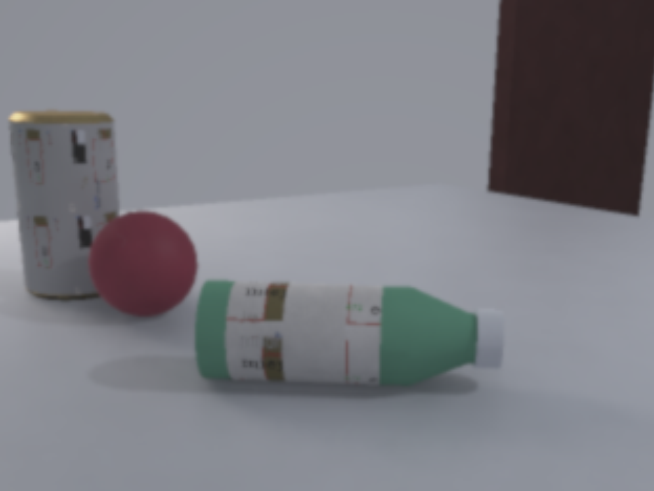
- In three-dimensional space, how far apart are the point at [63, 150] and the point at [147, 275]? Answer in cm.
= 11
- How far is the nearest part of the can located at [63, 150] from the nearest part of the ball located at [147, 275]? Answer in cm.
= 2
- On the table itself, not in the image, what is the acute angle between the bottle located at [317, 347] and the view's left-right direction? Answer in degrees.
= 5
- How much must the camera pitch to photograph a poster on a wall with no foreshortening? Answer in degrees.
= 12
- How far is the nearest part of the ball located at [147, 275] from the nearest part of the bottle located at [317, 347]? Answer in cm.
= 7
